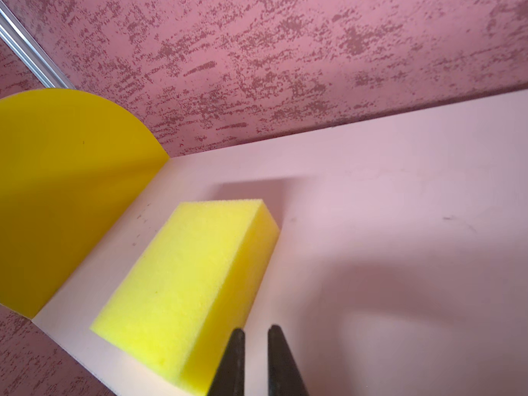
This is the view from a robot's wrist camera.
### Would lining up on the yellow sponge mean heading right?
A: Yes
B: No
B

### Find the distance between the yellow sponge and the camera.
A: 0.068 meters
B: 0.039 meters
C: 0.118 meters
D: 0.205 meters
C

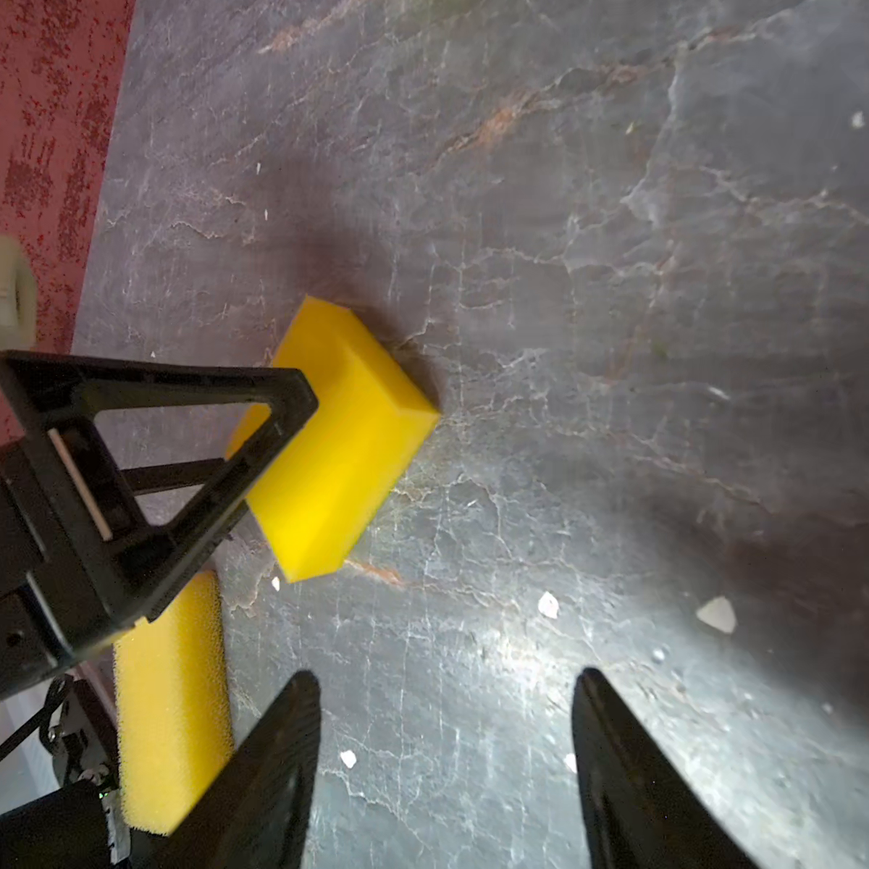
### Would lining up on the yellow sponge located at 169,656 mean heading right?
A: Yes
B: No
B

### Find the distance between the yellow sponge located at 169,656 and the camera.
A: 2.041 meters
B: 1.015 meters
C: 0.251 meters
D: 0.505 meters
C

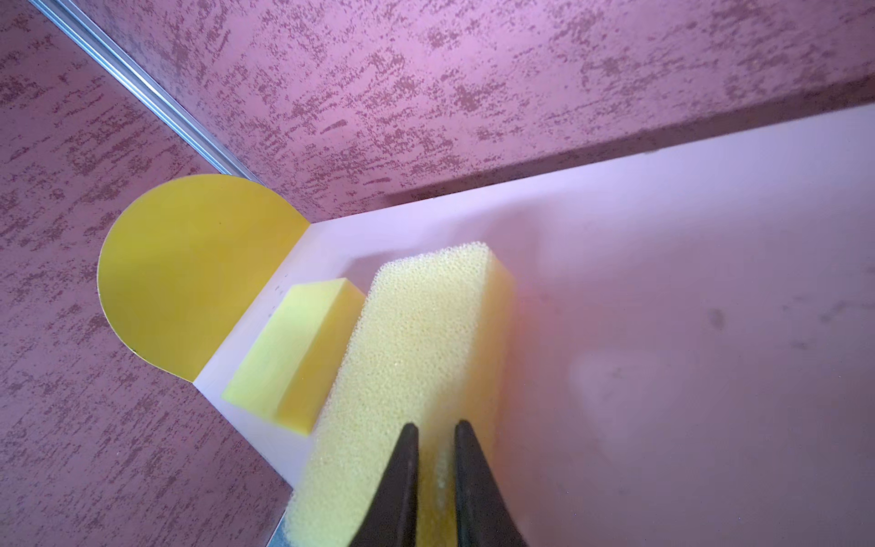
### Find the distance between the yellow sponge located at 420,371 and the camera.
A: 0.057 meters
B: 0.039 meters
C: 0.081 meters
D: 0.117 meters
D

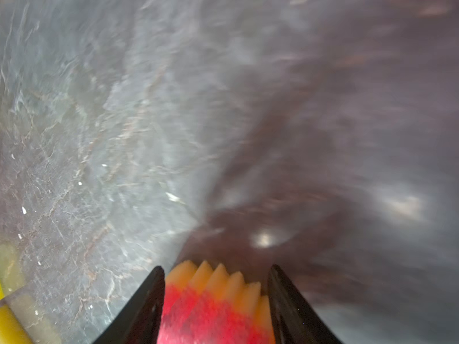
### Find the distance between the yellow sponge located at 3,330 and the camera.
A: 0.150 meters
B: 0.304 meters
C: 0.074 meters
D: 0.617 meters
B

